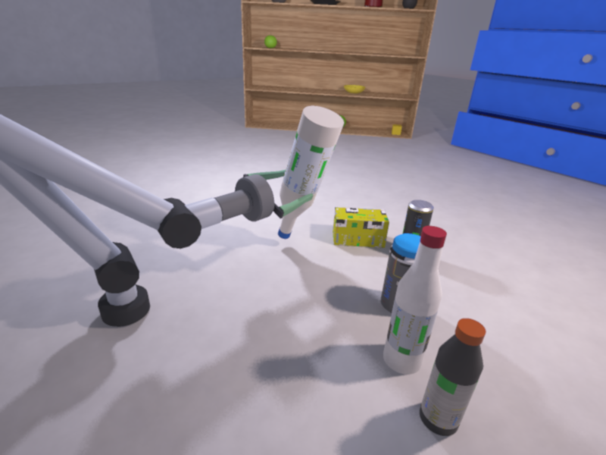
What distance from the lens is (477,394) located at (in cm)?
51.4

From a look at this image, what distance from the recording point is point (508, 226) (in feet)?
3.246

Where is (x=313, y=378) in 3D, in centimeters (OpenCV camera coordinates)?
(1.5, 22.2, 52.6)

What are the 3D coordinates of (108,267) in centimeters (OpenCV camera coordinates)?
(-29.5, 6.0, 54.3)

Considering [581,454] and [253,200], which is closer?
[581,454]

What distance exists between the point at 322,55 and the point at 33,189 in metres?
1.639

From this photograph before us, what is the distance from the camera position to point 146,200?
1.682ft

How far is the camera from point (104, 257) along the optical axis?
543 millimetres

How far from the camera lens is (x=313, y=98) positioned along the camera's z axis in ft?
6.255

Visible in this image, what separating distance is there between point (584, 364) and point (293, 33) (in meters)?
1.752

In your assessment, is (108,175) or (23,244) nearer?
(108,175)

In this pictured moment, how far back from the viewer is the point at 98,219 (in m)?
0.918

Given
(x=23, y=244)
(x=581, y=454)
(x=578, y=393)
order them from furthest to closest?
(x=23, y=244), (x=578, y=393), (x=581, y=454)

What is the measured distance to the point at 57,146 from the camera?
0.451 m

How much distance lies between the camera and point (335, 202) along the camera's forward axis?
107.9 centimetres

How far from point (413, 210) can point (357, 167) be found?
25.19 inches

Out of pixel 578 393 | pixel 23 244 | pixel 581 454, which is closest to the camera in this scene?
pixel 581 454

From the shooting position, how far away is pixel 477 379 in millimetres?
413

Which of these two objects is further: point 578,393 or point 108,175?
point 578,393

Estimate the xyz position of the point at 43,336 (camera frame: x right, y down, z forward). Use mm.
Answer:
(-416, 174, 572)

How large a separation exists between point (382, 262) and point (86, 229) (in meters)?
0.574

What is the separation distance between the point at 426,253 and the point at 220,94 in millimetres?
2624

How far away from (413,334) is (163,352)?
0.379m
